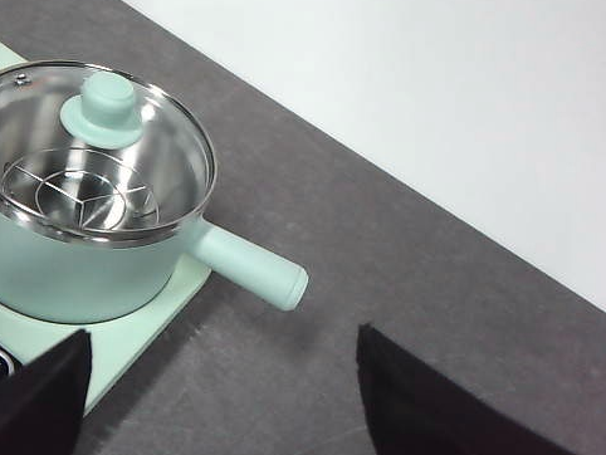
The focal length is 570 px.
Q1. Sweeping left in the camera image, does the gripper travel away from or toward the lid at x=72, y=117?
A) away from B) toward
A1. B

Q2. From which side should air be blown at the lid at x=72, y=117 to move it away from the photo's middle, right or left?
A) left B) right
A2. B

